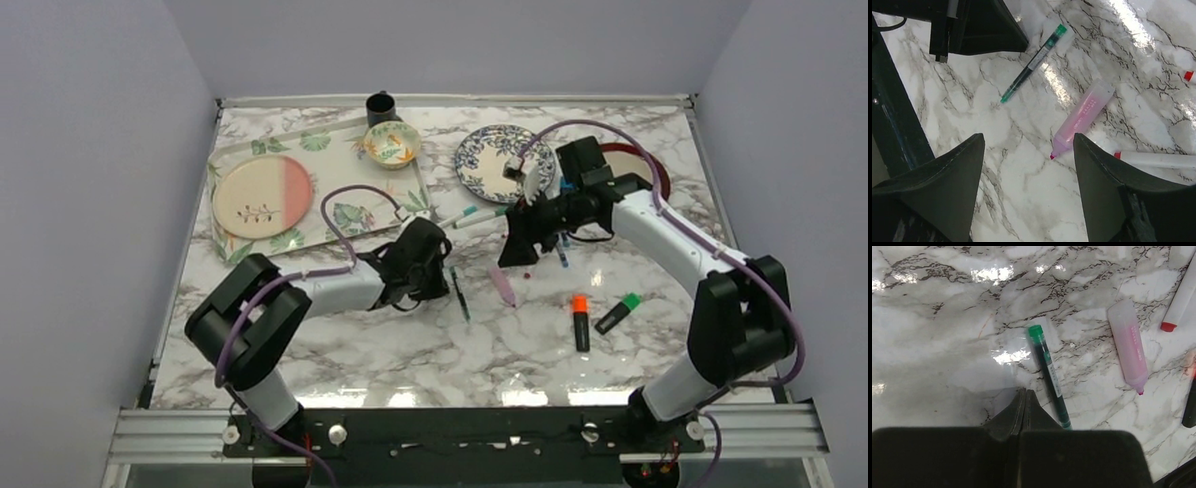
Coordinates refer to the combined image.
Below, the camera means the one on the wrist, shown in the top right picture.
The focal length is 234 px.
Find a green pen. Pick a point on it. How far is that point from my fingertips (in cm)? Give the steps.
Where the fingertips would meet: at (1027, 139), depth ≈ 14.9 cm
Green pen: at (1032, 64), depth ≈ 27.3 cm
Ahead = object depth - fingertip depth = 27.3 - 14.9 = 12.4 cm
Right of the fingertips ≈ 0.0 cm
Down from the fingertips ≈ -7.1 cm
Total distance = √(ahead² + right² + down²) = √(12.4² + 0.0² + (-7.1)²) = 14.3 cm
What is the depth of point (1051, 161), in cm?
27.3
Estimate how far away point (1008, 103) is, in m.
0.292
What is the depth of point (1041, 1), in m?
0.262
